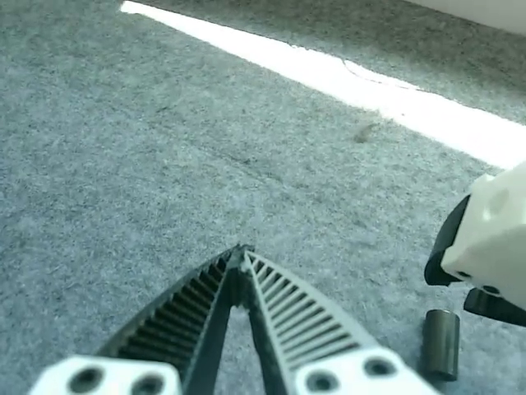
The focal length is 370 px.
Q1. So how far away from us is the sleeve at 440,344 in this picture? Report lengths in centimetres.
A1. about 20.0 centimetres

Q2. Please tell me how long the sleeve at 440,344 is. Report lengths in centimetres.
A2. about 3.6 centimetres

